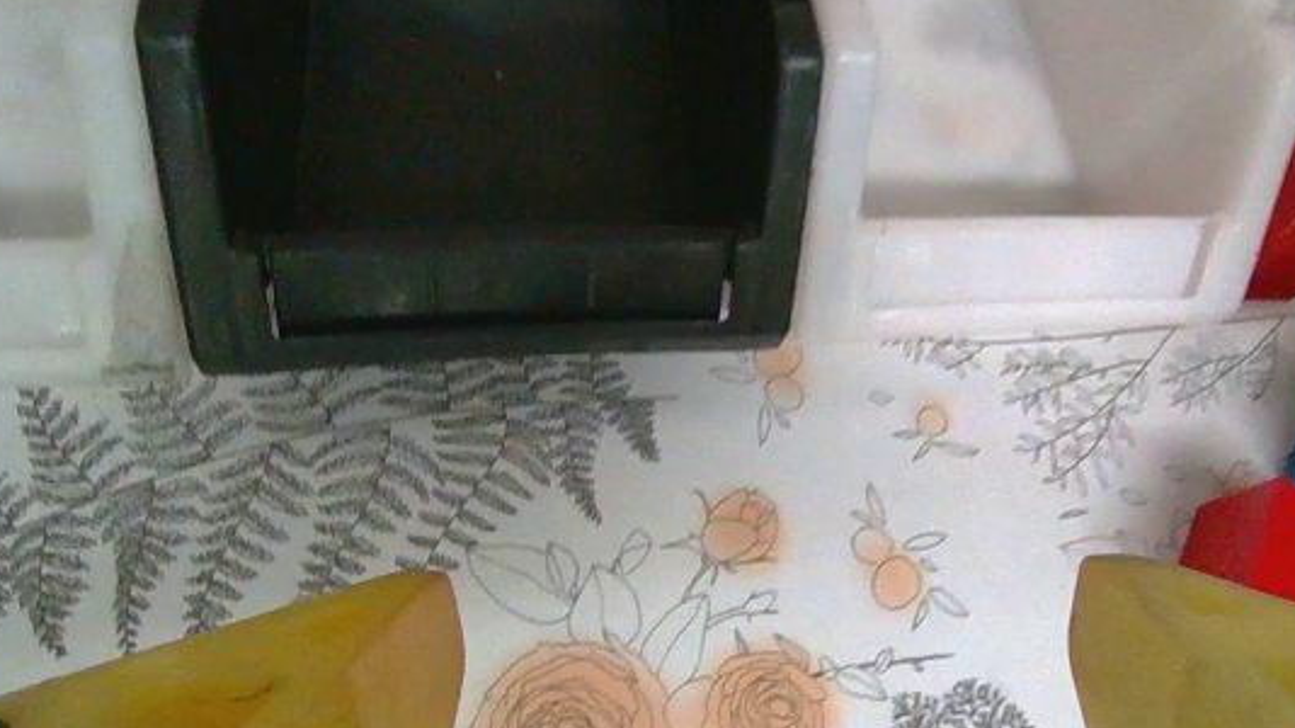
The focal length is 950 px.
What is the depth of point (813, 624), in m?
0.213
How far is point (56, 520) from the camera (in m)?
0.188
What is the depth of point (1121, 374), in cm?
26.2
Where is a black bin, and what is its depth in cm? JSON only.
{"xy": [478, 40], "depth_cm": 25.8}
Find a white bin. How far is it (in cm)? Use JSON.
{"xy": [1065, 100], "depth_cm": 28.9}
